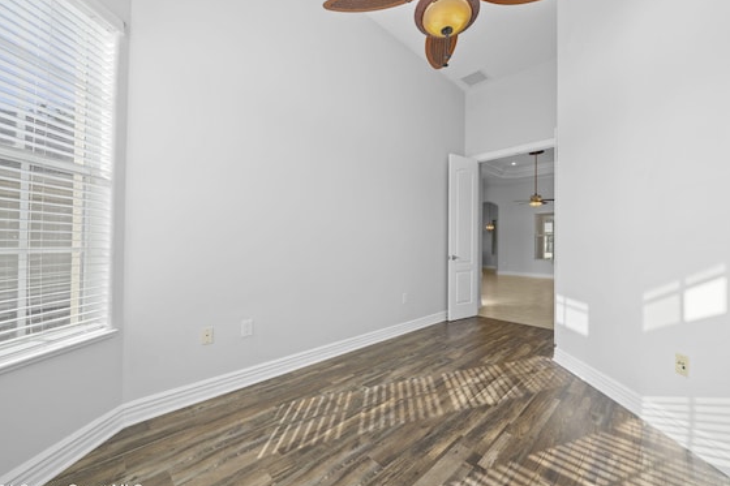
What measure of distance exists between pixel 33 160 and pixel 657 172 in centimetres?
322

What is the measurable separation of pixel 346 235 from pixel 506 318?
277cm

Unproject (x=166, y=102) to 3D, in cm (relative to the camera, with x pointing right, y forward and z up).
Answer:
(-122, 200, 88)

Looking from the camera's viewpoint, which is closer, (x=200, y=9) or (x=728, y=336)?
(x=728, y=336)

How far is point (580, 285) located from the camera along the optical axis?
8.04 ft

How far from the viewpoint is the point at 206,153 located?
218cm

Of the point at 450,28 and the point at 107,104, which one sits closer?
the point at 450,28

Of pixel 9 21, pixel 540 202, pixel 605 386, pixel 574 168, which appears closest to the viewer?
pixel 9 21

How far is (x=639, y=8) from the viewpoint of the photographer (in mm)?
1864

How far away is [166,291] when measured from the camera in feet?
6.66

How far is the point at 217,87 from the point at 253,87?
29 centimetres

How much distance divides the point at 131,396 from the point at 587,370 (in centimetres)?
309

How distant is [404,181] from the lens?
3.68 meters

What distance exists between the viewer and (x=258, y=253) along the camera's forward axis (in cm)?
245

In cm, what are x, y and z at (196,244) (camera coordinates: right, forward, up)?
(-110, 214, -1)

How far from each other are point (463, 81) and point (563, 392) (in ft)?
13.1

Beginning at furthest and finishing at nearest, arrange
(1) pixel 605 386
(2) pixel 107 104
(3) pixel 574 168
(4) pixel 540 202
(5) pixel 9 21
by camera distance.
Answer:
(4) pixel 540 202 → (3) pixel 574 168 → (1) pixel 605 386 → (2) pixel 107 104 → (5) pixel 9 21

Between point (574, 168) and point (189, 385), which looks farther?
point (574, 168)

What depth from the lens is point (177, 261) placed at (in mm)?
2070

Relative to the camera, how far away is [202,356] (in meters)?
2.19

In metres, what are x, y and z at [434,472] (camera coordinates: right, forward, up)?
(0.33, 1.44, -1.05)

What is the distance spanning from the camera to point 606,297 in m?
2.16

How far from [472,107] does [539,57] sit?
1011mm
